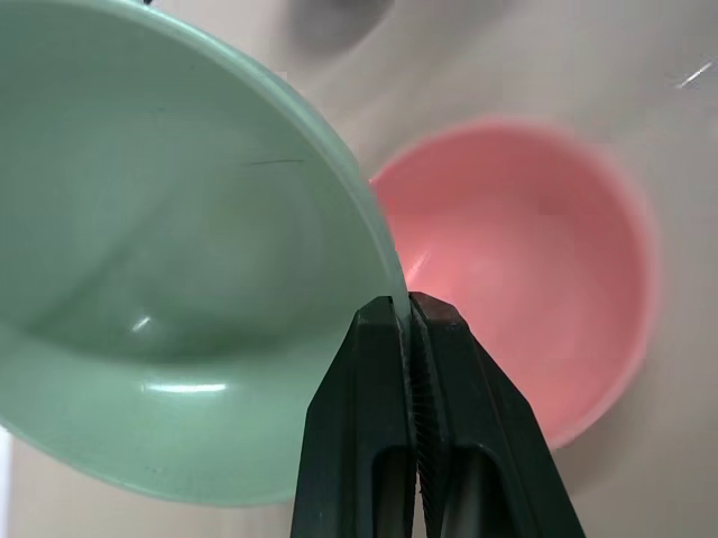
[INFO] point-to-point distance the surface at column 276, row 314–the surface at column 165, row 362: 50mm
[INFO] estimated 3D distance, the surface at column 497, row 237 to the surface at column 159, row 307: 155mm
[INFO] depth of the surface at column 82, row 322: 150mm
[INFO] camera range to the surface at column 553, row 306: 196mm
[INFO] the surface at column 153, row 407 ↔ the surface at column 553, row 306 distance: 166mm
